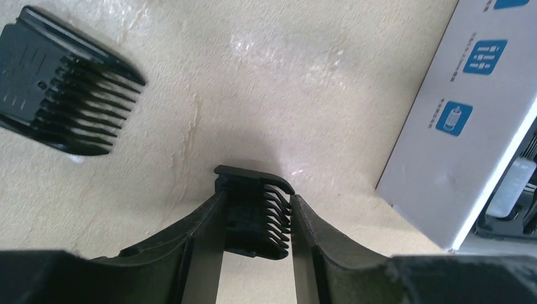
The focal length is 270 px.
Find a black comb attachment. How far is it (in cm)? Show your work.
Position in the image: (258, 231)
Opposite edges: (247, 255), (255, 171)
Size in pixels = √((255 − 247)² + (255 − 171)²) = 84 px
Real size ≈ 4.7 cm
Depth = focal length × real size / size in pixels = 270 × 4.7 / 84 = 15.1 cm
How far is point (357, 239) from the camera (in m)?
0.193
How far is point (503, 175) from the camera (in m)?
0.124
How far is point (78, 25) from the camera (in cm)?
11.0
